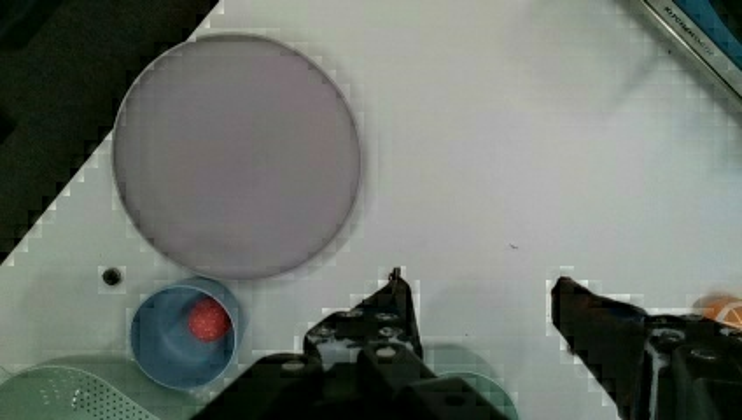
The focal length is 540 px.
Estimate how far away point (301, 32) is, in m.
0.499
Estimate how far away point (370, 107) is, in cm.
51.1
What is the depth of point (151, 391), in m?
0.480
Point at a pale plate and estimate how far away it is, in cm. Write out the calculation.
Pixel: (237, 153)
Opposite edges: (112, 156), (359, 156)
Apparent span = 359 - 112 = 247 px
Real span ≈ 22.2 cm
Depth = focal length × real span / apparent span = 540 × 22.2 / 247 = 48.5 cm
